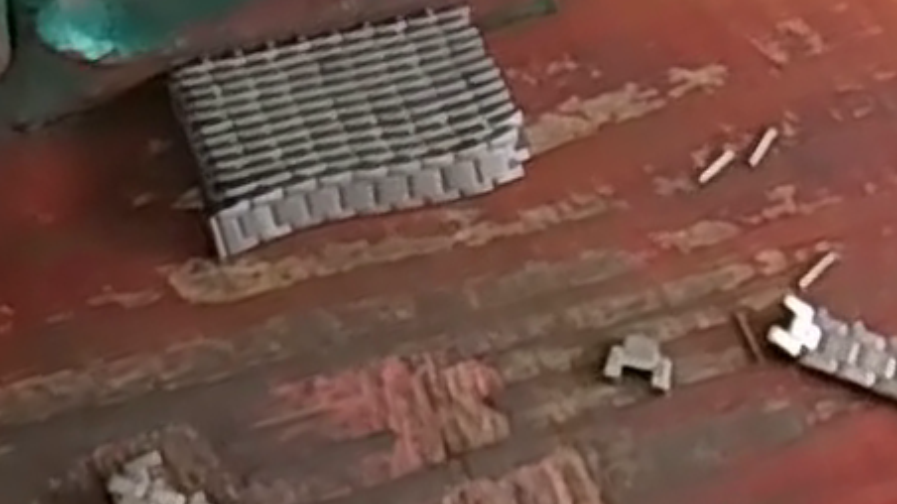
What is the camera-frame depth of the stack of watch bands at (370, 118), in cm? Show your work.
Edges: (194, 167), (507, 87)
Physical size parallel to the image plane ~ 7.0 cm
Size in pixels = sqrt((507 - 194)**2 + (167 - 87)**2) = 323 px
Focal length ~ 1500 px
Distance from the camera = focal length * physical size / size in pixels = 1500 * 7.0 / 323 = 32.5 cm
